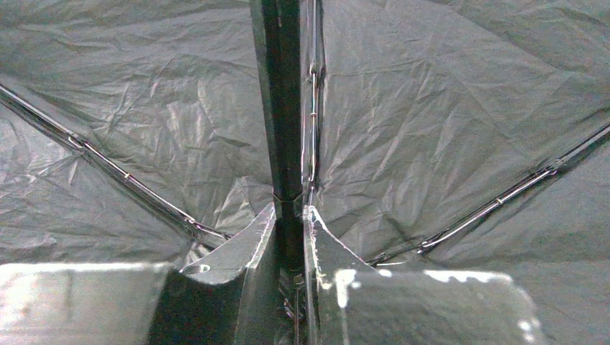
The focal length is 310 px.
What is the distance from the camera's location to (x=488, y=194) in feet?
0.945

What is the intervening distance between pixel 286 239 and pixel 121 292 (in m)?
0.088

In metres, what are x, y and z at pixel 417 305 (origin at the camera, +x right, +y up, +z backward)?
(0.011, -0.013, -0.031)

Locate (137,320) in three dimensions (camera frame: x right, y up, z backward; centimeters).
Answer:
(-1.6, -1.4, -3.1)

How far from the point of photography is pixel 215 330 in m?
0.053

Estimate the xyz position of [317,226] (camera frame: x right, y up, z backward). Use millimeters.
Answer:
(5, -18, -111)

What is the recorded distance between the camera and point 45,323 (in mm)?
30

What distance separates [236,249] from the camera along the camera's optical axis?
0.294 feet

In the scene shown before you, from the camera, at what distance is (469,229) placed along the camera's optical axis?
279mm

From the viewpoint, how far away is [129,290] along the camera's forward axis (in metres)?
0.032

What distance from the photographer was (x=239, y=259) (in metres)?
0.082

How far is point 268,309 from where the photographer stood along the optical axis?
98mm

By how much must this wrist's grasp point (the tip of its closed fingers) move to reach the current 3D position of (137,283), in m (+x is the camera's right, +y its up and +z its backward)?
(-0.012, 0.006, 0.117)

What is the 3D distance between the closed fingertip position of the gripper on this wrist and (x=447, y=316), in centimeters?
12.1

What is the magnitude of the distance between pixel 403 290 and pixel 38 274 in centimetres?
3.9

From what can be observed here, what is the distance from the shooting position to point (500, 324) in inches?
1.16

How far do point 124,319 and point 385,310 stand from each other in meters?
0.026
